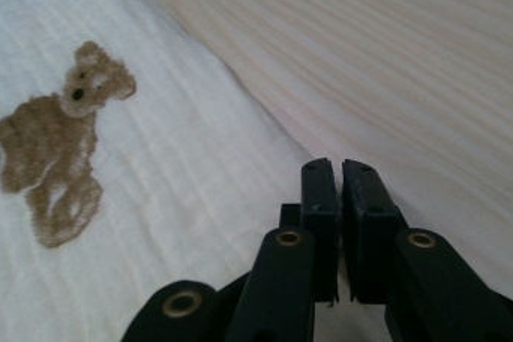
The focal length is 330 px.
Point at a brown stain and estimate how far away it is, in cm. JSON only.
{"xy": [44, 135], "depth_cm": 13.4}
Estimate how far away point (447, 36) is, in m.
0.148
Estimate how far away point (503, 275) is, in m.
0.101
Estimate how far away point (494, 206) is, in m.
0.111
